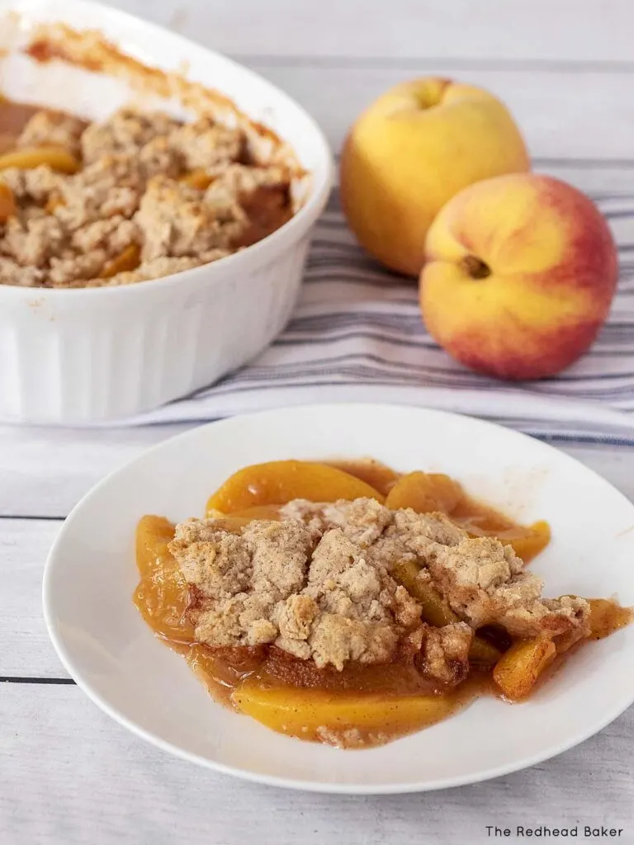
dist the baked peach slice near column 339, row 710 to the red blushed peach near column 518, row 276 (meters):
0.223
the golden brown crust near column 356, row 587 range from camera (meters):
0.462
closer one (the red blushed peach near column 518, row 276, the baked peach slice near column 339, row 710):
baked peach slice
